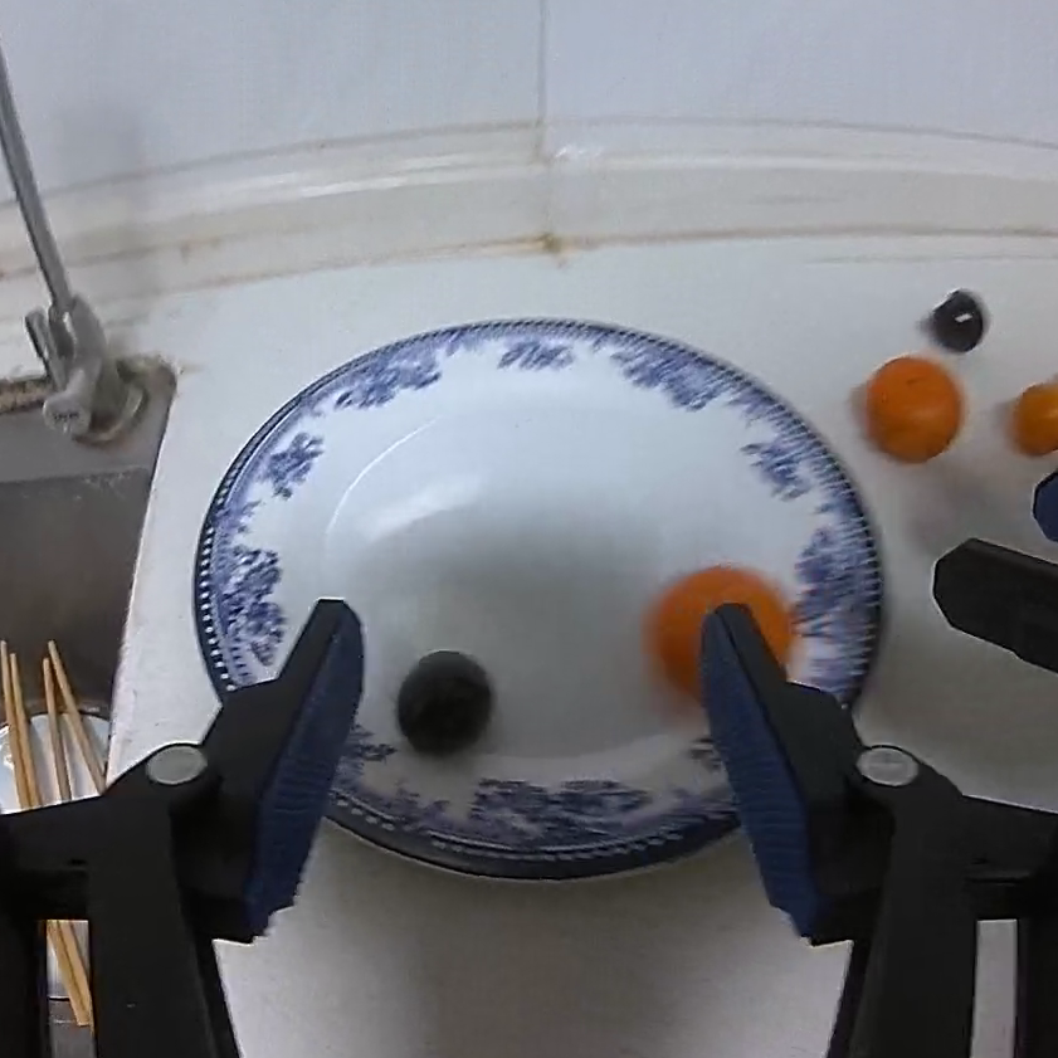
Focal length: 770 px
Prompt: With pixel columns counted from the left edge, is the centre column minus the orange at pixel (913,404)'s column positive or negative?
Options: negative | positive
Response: negative

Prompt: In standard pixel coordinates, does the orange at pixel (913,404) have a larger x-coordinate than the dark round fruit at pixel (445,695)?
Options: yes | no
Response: yes

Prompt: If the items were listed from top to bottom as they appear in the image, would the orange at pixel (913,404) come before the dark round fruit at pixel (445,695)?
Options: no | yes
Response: yes

